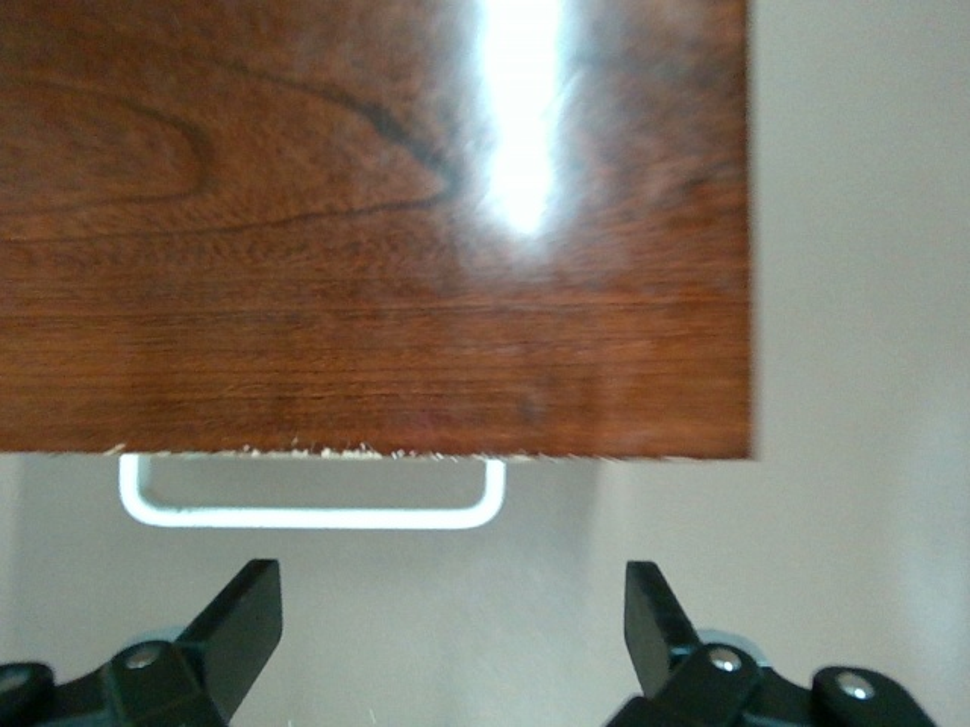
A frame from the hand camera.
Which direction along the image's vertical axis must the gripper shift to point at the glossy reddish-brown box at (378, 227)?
up

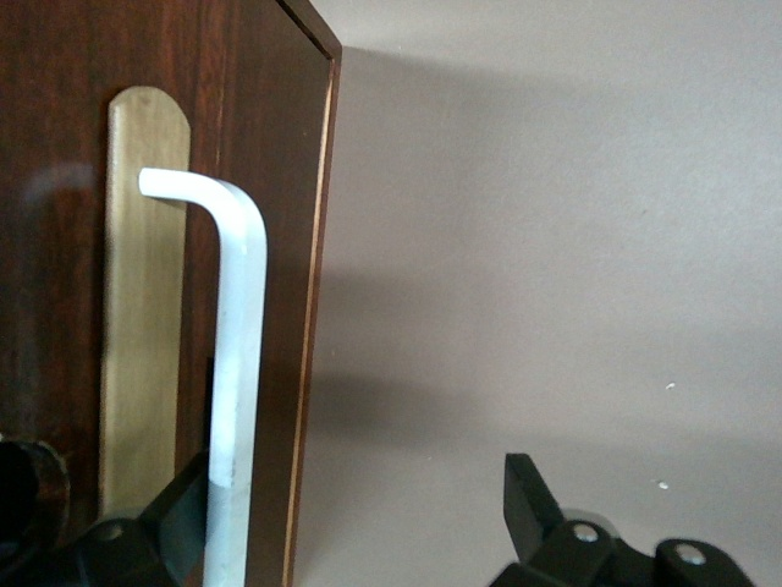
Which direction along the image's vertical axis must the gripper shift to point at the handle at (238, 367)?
up

